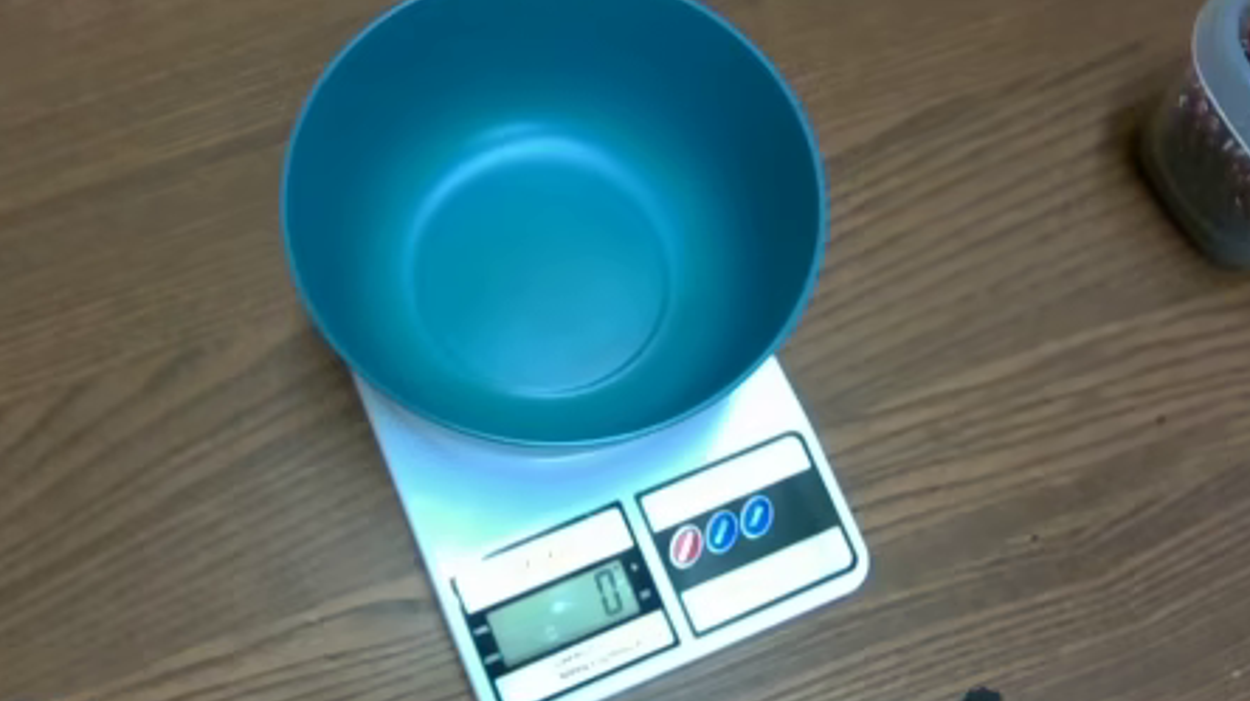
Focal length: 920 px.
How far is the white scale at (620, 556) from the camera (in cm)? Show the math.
Actual size ≈ 15.1 cm
Edges: (426, 564), (804, 416)
Size in the image = √((804 - 426)² + (564 - 416)²) = 406 px
Distance from the camera = focal length · actual size / size in the image = 920 · 15.1 / 406 = 34.2 cm
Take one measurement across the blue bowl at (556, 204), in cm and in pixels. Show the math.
Actual size ≈ 16.6 cm
Edges: (285, 205), (826, 205)
Size in the image = 826 - 285 = 541 px
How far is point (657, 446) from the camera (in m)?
0.339
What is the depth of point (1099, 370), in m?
0.373
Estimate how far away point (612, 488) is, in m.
0.335
